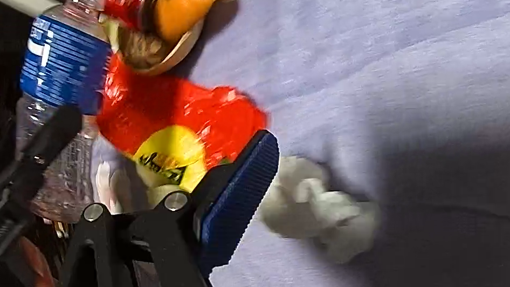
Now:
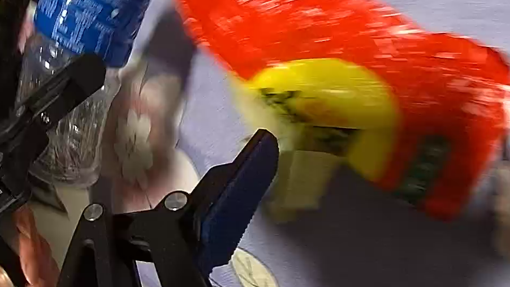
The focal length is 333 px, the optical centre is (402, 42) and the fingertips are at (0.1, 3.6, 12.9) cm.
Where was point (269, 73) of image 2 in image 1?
[141, 147]
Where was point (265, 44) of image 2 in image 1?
[135, 130]
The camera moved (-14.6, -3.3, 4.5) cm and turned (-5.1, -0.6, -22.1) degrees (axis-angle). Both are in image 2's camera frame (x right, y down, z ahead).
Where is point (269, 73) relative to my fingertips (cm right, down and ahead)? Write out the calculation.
In image 1: (141, 147)
Lens distortion: too large to triangulate
Estimated depth ≈ 14.8 cm
Right of the camera ≈ -6.3 cm
Down from the camera ≈ 1.5 cm
Offset = (right, down, depth) − fingertips = (-6.3, 1.5, 14.8) − (0.1, 3.6, 12.9) = (-6.4, -2.1, 1.9) cm
Would closing now pinch that exact spot? no
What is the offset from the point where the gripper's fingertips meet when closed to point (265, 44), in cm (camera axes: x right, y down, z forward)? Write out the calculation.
In image 1: (135, 130)
Lens distortion: too large to triangulate
Estimated depth ≈ 15.1 cm
Right of the camera ≈ -6.6 cm
Down from the camera ≈ 0.1 cm
Offset = (right, down, depth) − fingertips = (-6.6, 0.1, 15.1) − (0.1, 3.6, 12.9) = (-6.7, -3.5, 2.2) cm
Would closing now pinch that exact spot? no
